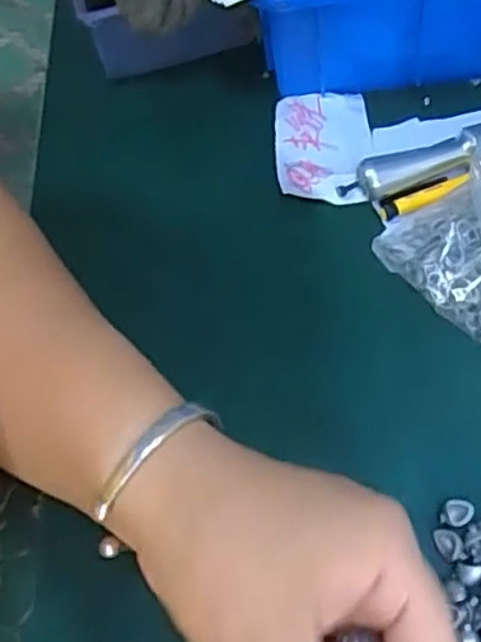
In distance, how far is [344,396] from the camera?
35.1 cm

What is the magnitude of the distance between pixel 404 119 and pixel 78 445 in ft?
0.816

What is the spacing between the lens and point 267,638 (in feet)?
0.726

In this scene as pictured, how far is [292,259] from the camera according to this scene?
0.369 m

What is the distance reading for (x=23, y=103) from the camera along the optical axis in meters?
1.564

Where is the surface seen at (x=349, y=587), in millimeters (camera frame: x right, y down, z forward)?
(33, 75, 230)

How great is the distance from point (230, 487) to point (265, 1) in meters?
0.224

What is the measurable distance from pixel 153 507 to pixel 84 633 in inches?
3.64

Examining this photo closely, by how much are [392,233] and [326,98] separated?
0.315 ft

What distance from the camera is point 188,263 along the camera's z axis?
372 mm

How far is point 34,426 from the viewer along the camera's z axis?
27.6cm

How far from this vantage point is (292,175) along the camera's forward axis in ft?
1.270

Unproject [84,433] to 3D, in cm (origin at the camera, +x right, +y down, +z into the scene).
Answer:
(-4.7, 3.3, 25.6)

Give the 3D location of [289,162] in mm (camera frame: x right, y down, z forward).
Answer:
(26, -84, 390)

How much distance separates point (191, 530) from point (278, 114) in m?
0.246

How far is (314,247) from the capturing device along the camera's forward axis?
1.216 ft

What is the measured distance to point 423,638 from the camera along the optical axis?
0.233 metres
